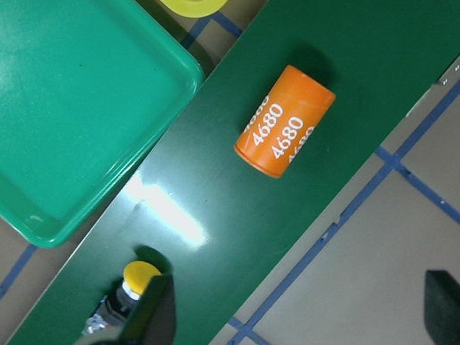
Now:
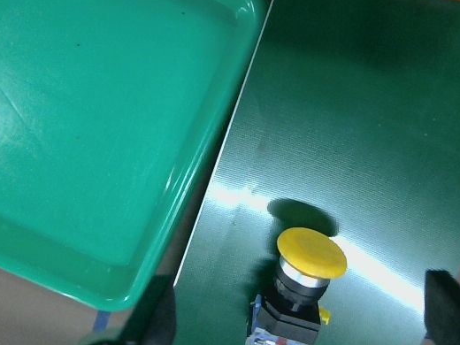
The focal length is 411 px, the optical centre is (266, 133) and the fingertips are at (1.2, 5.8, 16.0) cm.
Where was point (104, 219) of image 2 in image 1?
[56, 183]
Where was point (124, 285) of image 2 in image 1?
[53, 231]
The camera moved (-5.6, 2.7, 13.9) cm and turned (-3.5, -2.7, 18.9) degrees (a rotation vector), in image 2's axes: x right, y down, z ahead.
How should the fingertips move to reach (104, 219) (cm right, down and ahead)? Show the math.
Match in image 1: (56, 183)
Lens distortion: small
Without the rotation = (56, 183) rotated by (3.5, 2.7, -18.9) degrees = (104, 217)
Shift in y = 217 - 219 = -2 px, too small to triangulate
Depth ≈ 30.3 cm
Right of the camera = (x - centre x) × depth / focal length = (104 - 266) × 30.3 / 411 = -11.9 cm
Down from the camera = (y - centre y) × depth / focal length = (219 - 133) × 30.3 / 411 = 6.3 cm
Offset = (right, down, depth) - fingertips = (-11.9, 6.3, 30.3) - (1.2, 5.8, 16.0) = (-13.1, 0.5, 14.3) cm
Between the fingers? no
